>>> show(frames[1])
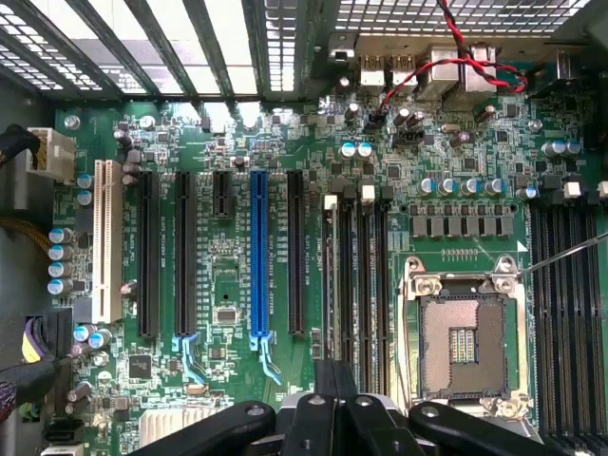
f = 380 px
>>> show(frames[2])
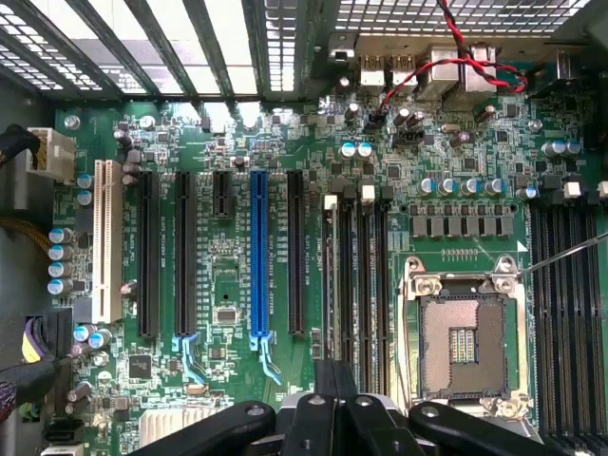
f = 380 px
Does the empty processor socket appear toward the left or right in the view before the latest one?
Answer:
right
